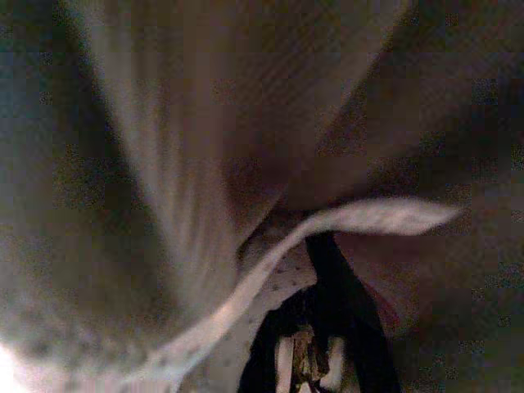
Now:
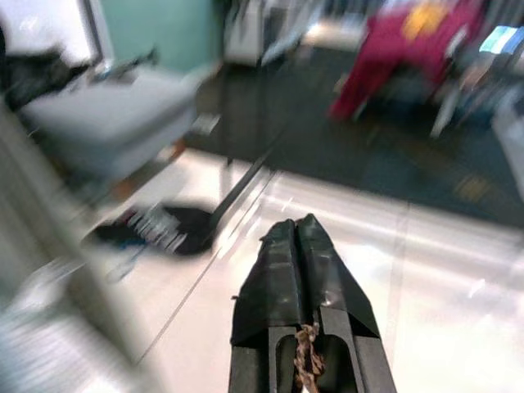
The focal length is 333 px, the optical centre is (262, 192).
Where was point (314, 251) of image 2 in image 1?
on the gripper
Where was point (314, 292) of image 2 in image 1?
on the gripper
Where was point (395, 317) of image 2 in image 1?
out of view
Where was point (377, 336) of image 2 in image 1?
on the gripper
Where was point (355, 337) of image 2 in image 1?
on the gripper
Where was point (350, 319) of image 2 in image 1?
on the gripper
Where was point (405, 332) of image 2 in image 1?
out of view
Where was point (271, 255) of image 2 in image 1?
on the gripper
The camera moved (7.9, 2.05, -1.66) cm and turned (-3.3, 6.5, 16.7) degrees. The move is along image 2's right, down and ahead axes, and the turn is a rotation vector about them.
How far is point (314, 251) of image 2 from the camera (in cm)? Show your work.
Match in image 1: it moves with the camera, so can't triangulate
Depth ~ 8.0 cm
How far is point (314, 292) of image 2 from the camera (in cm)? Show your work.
Match in image 1: it moves with the camera, so can't triangulate
Depth ~ 7.1 cm
